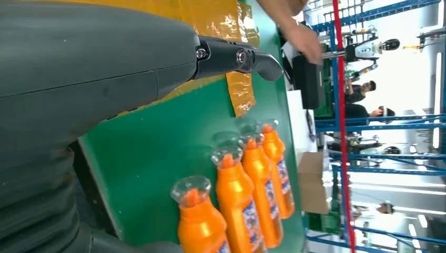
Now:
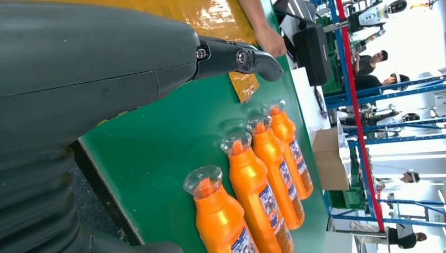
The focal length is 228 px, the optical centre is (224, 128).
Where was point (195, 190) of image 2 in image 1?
[182, 198]
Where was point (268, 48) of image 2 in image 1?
hidden
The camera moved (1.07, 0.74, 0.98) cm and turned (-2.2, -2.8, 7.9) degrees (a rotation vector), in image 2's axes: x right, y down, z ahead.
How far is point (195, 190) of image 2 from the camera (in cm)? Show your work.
Same point in image 1: (182, 198)
Lens distortion: small
Corrected for the turn = (182, 198) rotated by (2.2, 2.8, -7.9) degrees = (203, 192)
Shift in x = 203 − 195 = 8 px, too small to triangulate
Estimated depth ≈ 34.1 cm
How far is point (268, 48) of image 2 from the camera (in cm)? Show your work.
Same point in image 1: hidden, so can't triangulate
Estimated depth ≈ 62.5 cm
